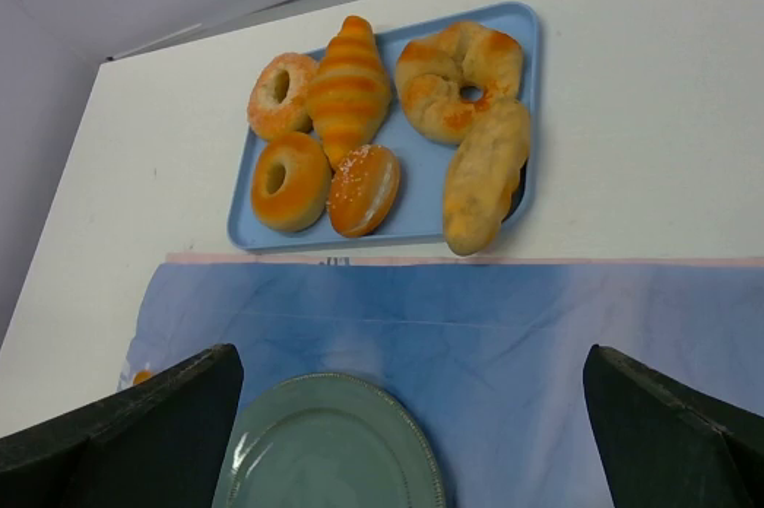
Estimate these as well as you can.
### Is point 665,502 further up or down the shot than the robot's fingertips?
Point 665,502 is further down in the shot.

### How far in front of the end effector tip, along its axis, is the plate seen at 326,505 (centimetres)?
To be level with the plate seen at 326,505, the gripper must still advance 7.0cm.

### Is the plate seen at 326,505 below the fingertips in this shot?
Yes.

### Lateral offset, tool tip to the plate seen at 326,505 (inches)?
The left/right gap between the gripper fingers and the plate seen at 326,505 measures 2.4in left.

